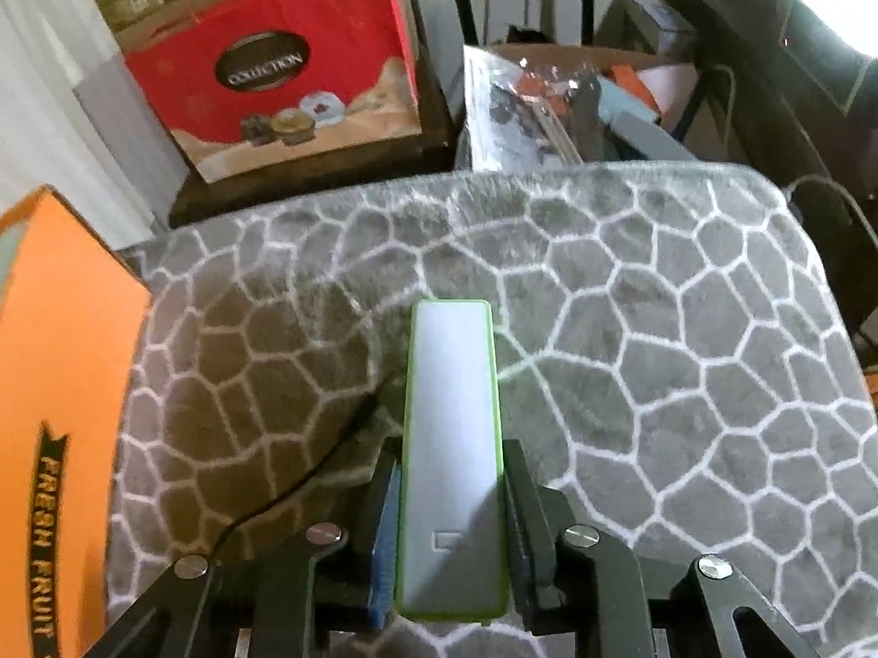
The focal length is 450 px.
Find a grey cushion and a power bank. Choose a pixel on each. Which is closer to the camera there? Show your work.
Grey cushion: at (641, 361), depth ≈ 15.9 cm
Power bank: at (449, 434), depth ≈ 11.1 cm
Compare the depths: 11.1 < 15.9
Answer: power bank
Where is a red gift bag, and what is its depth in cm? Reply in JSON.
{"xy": [276, 73], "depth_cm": 41.9}
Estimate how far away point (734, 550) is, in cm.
11.9
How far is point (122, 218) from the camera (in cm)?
42.8
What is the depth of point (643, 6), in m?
0.579
